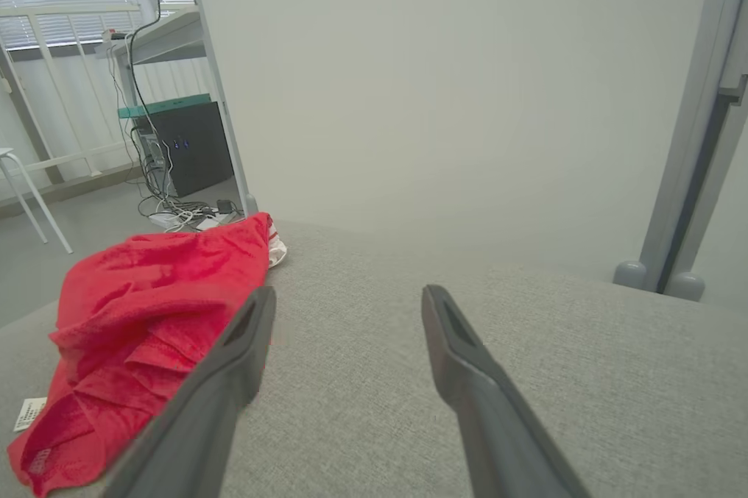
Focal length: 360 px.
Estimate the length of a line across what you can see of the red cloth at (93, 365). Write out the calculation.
Actual size: about 24.9 cm
Edge pixels: (12, 468), (201, 232)
Size in pixels = sqrt((201 - 12)^2 + (468 - 232)^2) = 302 px
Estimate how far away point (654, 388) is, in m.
0.198
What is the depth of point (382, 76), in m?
0.687
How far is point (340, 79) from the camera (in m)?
0.748
